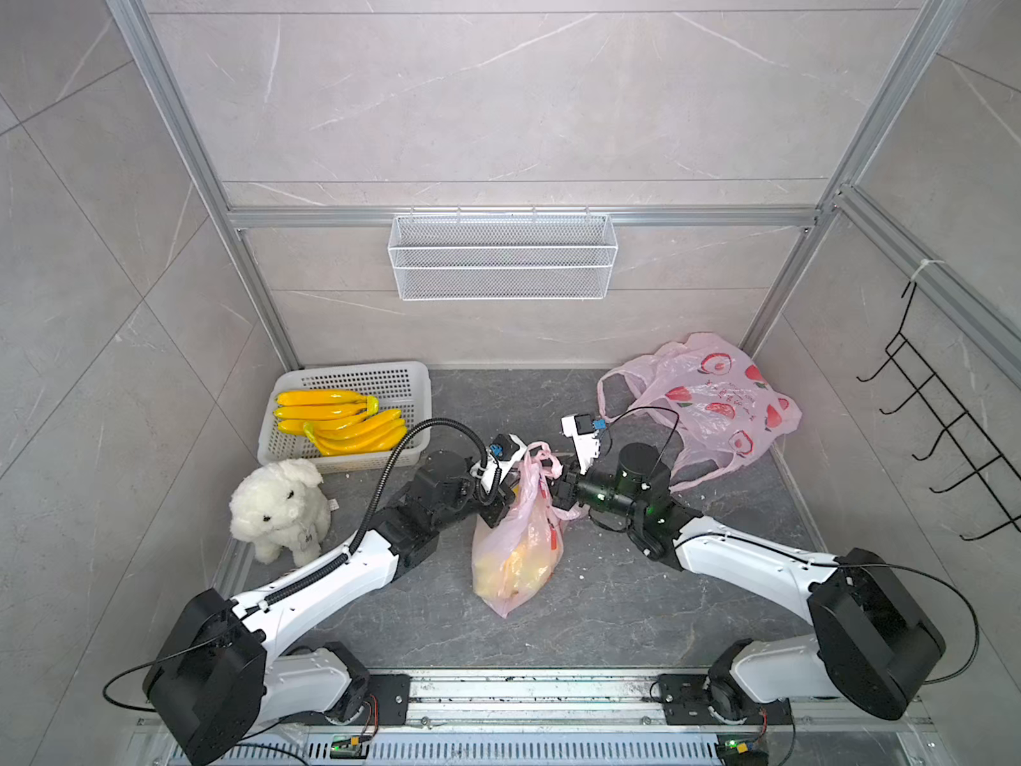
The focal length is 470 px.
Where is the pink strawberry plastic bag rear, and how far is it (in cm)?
(720, 406), 104.1 cm
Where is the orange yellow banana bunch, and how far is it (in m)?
(337, 423), 1.069 m
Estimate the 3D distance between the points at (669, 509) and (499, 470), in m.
0.260
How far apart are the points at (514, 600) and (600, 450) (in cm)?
30.9
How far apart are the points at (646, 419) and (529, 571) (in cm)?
52.1
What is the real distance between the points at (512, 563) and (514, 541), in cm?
6.6
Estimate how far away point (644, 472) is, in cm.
62.3
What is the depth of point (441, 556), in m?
0.911
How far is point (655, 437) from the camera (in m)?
1.115
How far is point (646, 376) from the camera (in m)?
1.138
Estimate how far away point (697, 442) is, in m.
1.044
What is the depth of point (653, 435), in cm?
111.3
